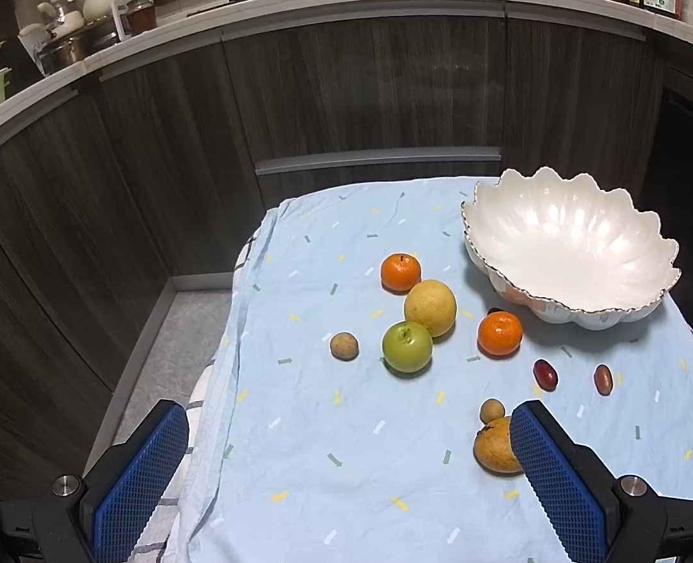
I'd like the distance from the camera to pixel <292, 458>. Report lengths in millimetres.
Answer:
Around 318 millimetres
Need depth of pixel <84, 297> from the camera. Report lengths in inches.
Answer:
Around 30.9 inches
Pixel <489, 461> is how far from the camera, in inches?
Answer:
Around 10.7 inches
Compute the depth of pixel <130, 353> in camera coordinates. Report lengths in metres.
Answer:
Around 0.961 metres
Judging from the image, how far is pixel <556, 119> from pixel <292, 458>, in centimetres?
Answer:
Around 87.6 centimetres
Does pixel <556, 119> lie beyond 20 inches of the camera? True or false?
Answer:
True
